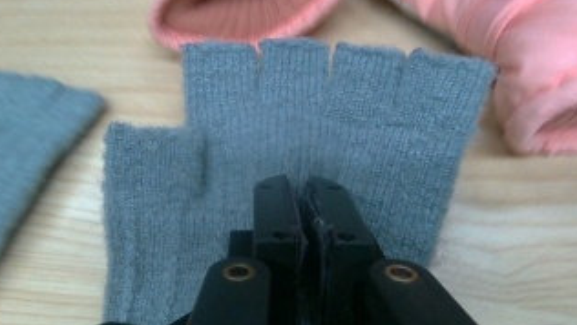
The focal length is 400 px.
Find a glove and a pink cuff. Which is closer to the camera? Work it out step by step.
Glove: pixel (364, 121), depth ~ 10.5 cm
Pink cuff: pixel (245, 8), depth ~ 17.5 cm
Comparison: 10.5 < 17.5
Answer: glove
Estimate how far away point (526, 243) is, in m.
0.137
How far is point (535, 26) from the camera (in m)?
0.128
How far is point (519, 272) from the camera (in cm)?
13.3
